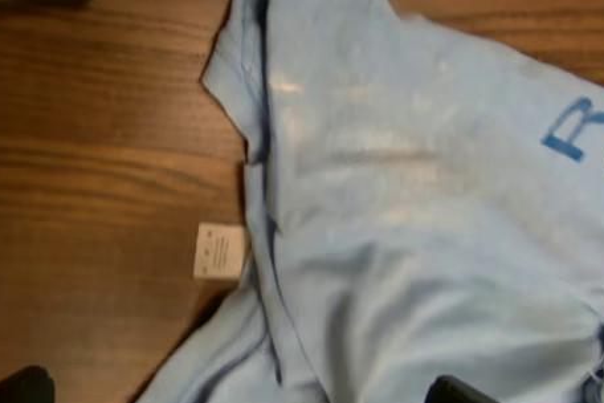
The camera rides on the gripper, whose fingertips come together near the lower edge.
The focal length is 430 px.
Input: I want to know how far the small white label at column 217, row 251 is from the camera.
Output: It's 0.20 m away.
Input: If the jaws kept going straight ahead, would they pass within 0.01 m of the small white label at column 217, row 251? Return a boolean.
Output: false
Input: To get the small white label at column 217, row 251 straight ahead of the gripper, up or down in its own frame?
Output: Move down.
